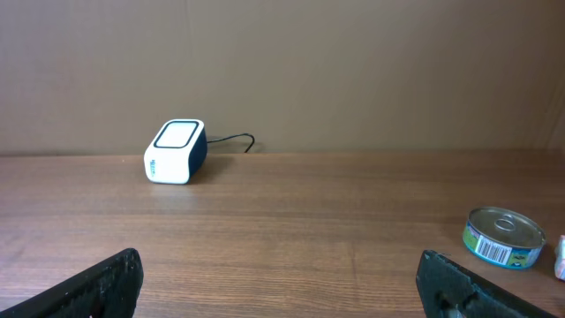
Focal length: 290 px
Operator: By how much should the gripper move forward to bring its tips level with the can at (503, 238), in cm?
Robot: 19.0
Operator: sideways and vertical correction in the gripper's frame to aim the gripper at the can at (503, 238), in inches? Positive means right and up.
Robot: (+10.1, -5.9)
